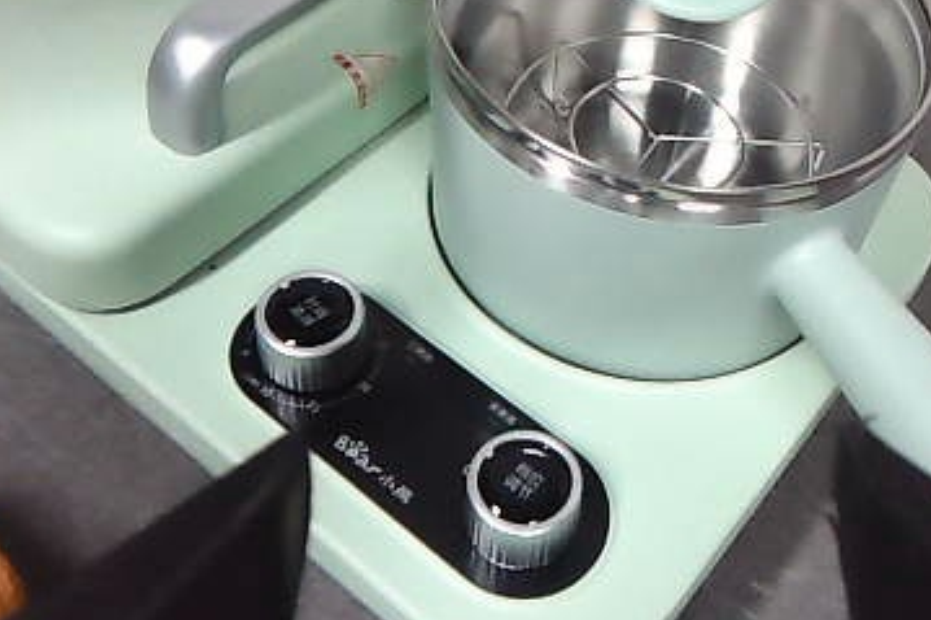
Input: Going 220 millimeters along the direction the fingers point: short of the griddle cover at (359, 76) still? Reply YES or NO.
Output: YES
Input: Which way, and how far, should the hand shift sideways to be centered on the griddle cover at (359, 76)? A rough figure will do.
Output: 75 millimeters left
